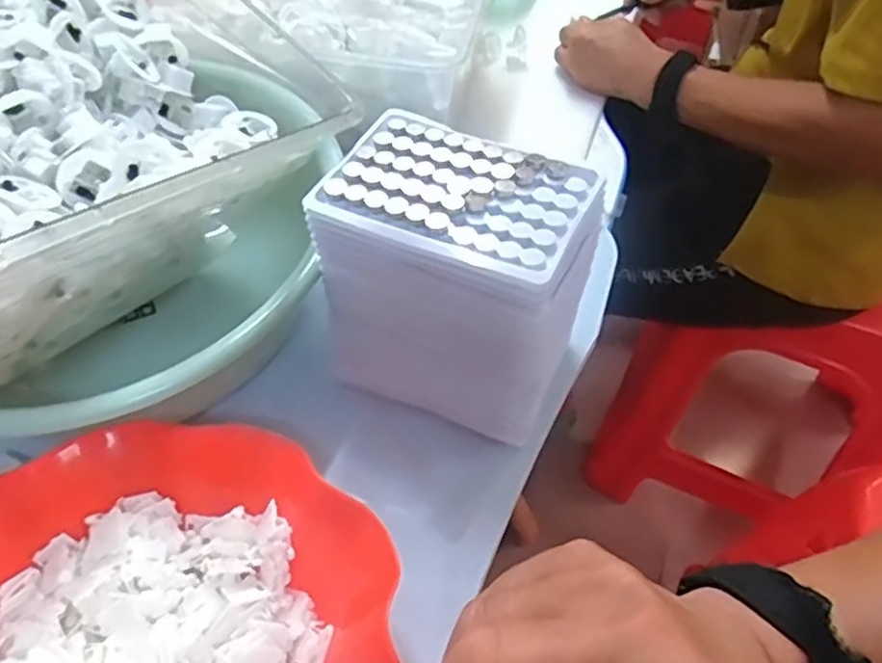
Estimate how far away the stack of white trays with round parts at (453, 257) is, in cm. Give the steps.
Edges: (303, 199), (584, 288)
True size ≈ 17.0 cm
Size in the image = √((584 - 303)² + (288 - 199)²) = 295 px
Focal length ≈ 710 px
Depth = focal length · true size / size in the image = 710 · 17.0 / 295 = 40.9 cm
